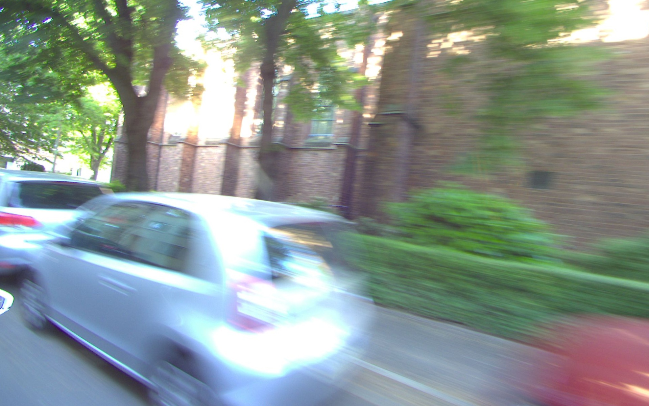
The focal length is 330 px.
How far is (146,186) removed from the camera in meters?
11.7

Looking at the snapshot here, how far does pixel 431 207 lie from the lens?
5792 mm

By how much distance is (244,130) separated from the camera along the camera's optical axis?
24.5 metres

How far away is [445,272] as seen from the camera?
4.76 meters

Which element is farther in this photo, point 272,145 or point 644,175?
point 644,175

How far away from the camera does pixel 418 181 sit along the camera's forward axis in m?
12.8

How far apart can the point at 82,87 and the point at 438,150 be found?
13.6m

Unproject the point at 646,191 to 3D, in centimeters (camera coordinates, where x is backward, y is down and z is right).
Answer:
(-945, -56, 908)

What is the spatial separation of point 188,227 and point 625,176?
1225 cm

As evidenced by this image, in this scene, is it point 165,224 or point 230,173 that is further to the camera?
point 230,173

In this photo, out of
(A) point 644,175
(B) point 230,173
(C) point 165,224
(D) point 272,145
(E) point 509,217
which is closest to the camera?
(C) point 165,224

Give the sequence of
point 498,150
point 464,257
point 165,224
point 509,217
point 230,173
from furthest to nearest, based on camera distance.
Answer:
point 230,173
point 498,150
point 509,217
point 464,257
point 165,224

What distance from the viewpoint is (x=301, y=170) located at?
21.7 meters

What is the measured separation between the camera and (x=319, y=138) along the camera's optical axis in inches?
839

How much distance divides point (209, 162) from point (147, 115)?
1503cm

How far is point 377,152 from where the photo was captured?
45.1 feet

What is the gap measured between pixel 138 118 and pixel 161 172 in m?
19.9

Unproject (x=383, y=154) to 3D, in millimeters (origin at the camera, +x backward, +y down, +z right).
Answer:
(-12307, -2048, 2112)

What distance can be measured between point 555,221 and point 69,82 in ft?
56.9

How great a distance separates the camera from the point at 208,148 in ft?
86.8

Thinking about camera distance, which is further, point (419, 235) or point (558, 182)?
point (558, 182)

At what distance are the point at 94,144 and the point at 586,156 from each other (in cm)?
5095

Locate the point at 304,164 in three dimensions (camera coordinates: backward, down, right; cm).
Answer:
(-2157, -296, -140)
